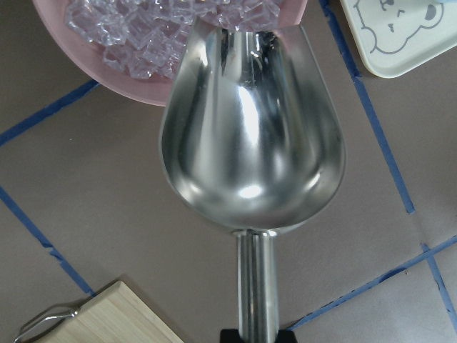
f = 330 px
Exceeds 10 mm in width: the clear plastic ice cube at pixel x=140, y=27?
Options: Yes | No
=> Yes
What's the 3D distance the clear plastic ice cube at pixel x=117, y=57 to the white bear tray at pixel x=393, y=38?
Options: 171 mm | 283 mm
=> 283 mm
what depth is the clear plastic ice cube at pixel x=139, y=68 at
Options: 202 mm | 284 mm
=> 284 mm
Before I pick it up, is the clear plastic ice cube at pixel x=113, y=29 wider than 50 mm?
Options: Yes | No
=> No
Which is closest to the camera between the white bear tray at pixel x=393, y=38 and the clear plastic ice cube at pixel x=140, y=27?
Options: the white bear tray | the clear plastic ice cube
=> the clear plastic ice cube
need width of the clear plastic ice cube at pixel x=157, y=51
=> 20 mm
